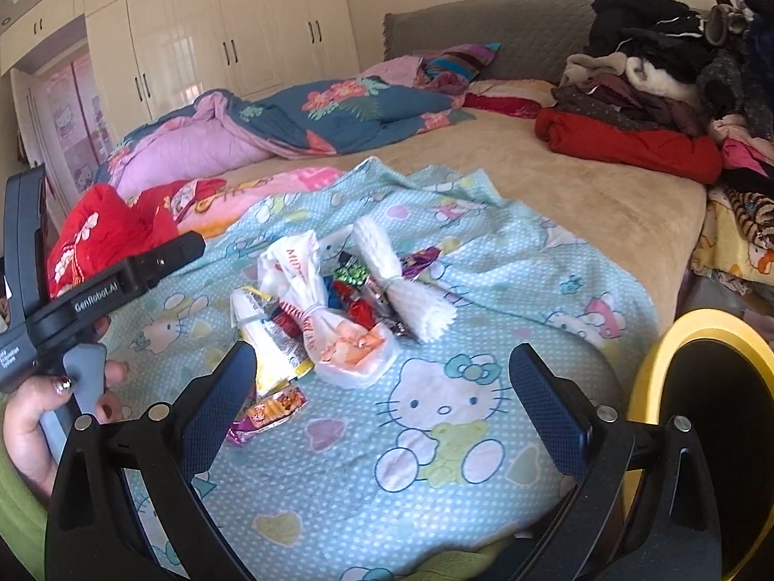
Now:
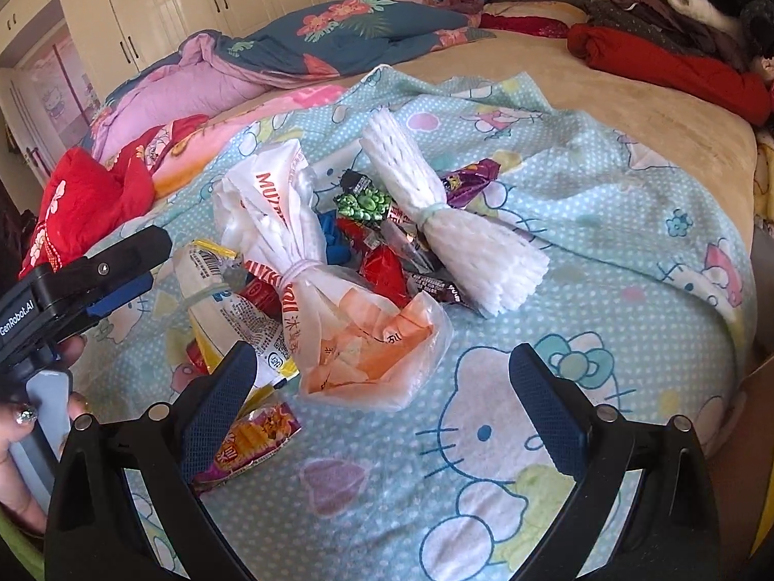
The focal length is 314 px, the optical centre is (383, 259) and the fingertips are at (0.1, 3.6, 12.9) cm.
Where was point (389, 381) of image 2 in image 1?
[360, 367]
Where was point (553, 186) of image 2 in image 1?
[480, 263]
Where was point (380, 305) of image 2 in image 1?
[358, 329]
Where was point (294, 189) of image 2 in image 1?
[311, 262]
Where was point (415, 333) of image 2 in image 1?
[375, 342]
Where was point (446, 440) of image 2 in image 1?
[392, 407]
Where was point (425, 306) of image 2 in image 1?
[381, 329]
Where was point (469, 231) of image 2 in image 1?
[410, 292]
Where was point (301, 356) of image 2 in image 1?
[316, 353]
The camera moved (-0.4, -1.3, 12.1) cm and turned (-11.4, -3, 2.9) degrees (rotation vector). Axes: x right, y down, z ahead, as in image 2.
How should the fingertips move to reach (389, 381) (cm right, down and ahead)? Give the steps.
Match in image 1: (360, 367)
Lens distortion: small
Without the rotation = (360, 367) rotated by (11.4, 3, -2.9) degrees = (381, 301)
Disparity in y = 301 - 381 = -80 px
Pixels from centre = 301 - 259 = 42 px
Depth = (focal length * move down - pixels from centre * move ahead) / disparity = (314 * (-1.3) - 42 * 12.1) / (-80) = (-408.2 - 508.2) / (-80) = -916.4 / (-80) = 11.5 cm
Right of the camera: about 0.3 cm
Down from the camera: about 4.7 cm
From the fingertips = (right, down, depth) - fingertips = (0.3, 4.7, 11.5) - (0.1, 3.6, 12.9) = (0.2, 1.1, -1.4) cm
Would closing now pinch that exact spot? yes
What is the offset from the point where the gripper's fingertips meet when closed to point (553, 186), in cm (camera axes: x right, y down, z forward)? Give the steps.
Match in image 1: (480, 263)
Lens distortion: too large to triangulate
Estimated depth: about 21.1 cm
Right of the camera: about 13.0 cm
Down from the camera: about -5.6 cm
From the fingertips = (right, down, depth) - fingertips = (13.0, -5.6, 21.1) - (0.1, 3.6, 12.9) = (12.9, -9.2, 8.2) cm
Would closing now pinch that exact spot? no
